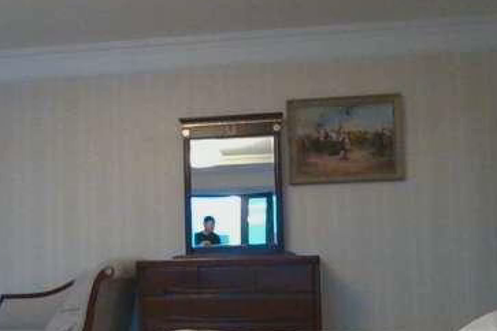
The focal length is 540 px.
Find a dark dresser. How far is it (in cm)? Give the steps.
Location: (255, 294)
Endpoints: (139, 299), (319, 291)
Size in pixels = sqrt((319 - 139)^2 + (299 - 291)^2) = 180 px
Physical size: about 111.3 cm
Distance from the camera = focal length * physical size / size in pixels = 540 * 111.3 / 180 = 333.9 cm
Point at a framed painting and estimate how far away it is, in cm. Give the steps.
Location: (345, 138)
Endpoints: (289, 142), (402, 136)
Size in pixels = sqrt((402 - 289)^2 + (142 - 136)^2) = 113 px
Physical size: about 78.0 cm
Distance from the camera = focal length * physical size / size in pixels = 540 * 78.0 / 113 = 372.7 cm
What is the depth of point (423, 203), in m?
3.677
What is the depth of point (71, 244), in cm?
393.1
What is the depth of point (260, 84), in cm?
382.8
